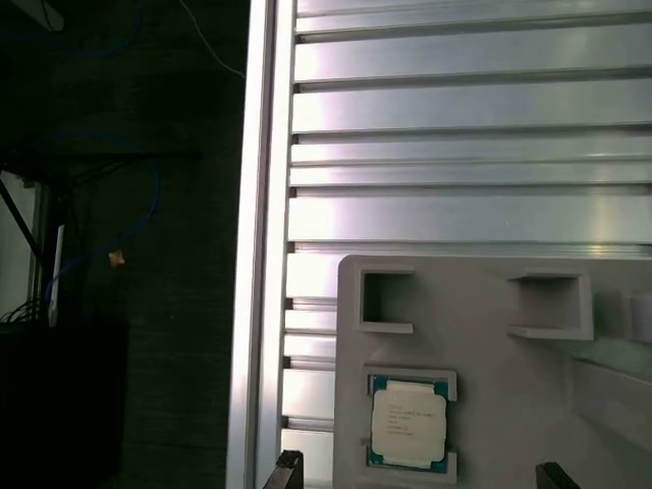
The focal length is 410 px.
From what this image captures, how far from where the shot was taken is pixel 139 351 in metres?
1.215

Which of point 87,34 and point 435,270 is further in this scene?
point 87,34

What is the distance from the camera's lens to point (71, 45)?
1.295 m

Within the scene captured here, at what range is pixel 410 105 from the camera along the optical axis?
0.279 metres

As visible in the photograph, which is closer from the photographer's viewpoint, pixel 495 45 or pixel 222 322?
pixel 495 45

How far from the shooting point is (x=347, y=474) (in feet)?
0.854

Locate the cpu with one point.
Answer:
[408,424]

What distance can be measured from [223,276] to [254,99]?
3.160 feet

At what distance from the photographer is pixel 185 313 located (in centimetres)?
121.5

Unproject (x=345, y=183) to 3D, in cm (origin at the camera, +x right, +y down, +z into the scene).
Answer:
(1.3, -4.6, 27.7)

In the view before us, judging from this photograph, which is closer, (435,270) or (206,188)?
(435,270)

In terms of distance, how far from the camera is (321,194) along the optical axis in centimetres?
28.2

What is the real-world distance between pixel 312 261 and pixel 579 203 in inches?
7.30

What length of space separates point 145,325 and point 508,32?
1.221 metres

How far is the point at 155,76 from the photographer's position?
127.2 cm

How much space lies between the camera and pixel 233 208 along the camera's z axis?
3.994 feet

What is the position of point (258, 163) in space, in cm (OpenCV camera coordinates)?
(-4.8, -6.1, 28.5)

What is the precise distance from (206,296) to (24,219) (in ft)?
1.832
